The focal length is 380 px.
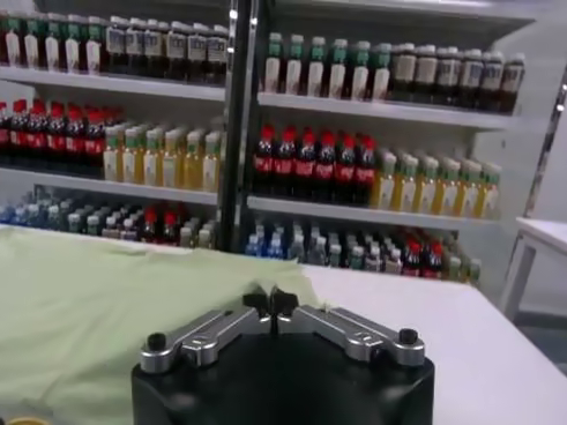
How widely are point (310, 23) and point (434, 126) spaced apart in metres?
0.655

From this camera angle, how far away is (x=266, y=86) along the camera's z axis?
51.18 inches

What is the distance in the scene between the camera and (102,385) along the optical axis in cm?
32.8

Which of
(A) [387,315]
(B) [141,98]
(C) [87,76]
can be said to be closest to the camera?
(A) [387,315]

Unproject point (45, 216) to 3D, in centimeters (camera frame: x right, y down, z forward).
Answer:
(-89.8, 1.5, 138.4)

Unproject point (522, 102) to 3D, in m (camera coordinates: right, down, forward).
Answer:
(0.787, -0.364, 1.308)

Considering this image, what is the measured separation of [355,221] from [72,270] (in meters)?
1.232

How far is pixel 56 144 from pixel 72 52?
0.326m

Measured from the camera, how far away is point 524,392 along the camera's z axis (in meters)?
0.408

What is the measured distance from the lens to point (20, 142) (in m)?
1.325

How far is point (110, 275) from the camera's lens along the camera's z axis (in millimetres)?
531

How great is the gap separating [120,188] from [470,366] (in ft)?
3.994

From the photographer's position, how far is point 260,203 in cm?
132.7

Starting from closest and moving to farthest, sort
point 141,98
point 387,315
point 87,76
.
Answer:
point 387,315
point 87,76
point 141,98

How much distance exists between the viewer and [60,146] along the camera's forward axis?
1327 millimetres

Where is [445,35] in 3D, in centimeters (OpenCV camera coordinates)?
(61.3, -67.5, 149.7)

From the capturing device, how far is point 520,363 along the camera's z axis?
0.458 metres

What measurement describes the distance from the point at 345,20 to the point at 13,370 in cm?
153.0

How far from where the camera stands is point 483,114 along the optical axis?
4.262ft

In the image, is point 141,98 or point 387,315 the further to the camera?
point 141,98

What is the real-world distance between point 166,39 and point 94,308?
3.609 feet

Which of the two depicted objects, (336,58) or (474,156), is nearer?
(336,58)

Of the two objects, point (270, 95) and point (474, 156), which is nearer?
point (270, 95)
